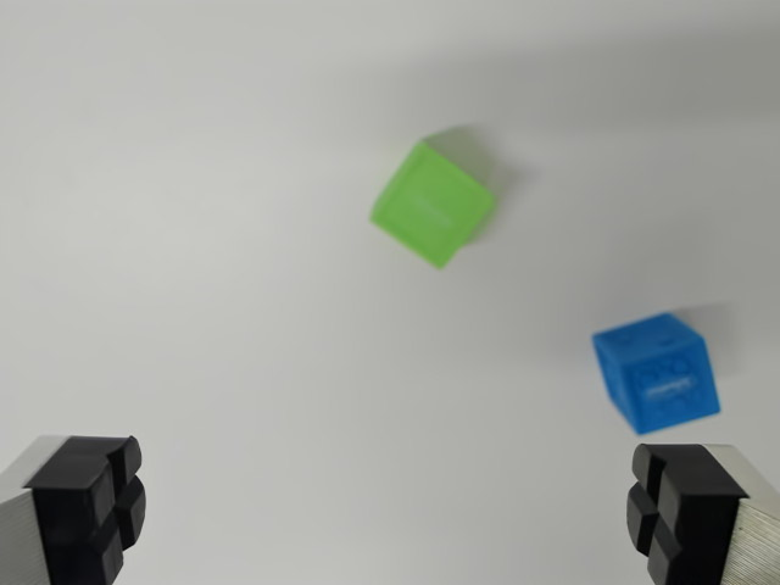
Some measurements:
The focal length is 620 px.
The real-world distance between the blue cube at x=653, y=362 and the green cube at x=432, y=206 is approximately 168 mm.
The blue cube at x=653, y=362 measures 65 mm across.
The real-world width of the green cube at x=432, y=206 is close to 55 mm.
